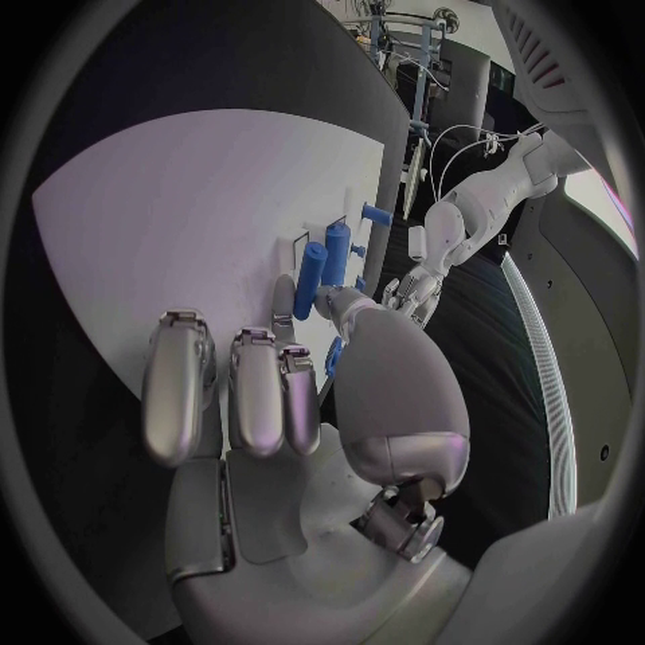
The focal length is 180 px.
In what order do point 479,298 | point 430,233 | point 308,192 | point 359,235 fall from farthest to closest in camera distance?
point 479,298 > point 430,233 > point 359,235 > point 308,192

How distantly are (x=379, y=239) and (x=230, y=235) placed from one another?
48.3 centimetres

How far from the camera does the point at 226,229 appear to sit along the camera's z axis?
8.3 cm

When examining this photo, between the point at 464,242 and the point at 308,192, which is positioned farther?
the point at 464,242

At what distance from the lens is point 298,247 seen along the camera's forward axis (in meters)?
0.13

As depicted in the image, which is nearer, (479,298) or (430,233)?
(430,233)

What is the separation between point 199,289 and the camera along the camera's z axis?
8.0 centimetres

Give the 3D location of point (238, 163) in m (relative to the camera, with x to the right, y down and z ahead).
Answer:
(-0.041, -0.065, 0.074)

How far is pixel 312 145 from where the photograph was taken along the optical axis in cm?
11.3

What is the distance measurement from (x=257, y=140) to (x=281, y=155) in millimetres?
21

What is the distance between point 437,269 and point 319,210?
295 millimetres

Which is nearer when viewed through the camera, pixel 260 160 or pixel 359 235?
pixel 260 160

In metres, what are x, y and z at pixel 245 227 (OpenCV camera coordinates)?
(-0.042, -0.043, 0.093)

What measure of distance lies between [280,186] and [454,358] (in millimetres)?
1443

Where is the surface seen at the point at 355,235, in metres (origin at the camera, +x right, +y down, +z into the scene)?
(0.054, -0.100, 0.248)

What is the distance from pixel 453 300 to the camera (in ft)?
4.53

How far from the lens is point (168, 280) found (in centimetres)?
6.4

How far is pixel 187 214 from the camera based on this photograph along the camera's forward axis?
6.2cm

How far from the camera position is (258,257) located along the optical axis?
0.11 m

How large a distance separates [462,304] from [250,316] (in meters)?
1.84

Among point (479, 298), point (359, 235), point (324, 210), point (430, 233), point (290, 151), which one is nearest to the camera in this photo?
point (290, 151)

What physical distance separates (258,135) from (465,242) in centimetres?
39.0

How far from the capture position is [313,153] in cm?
11.8
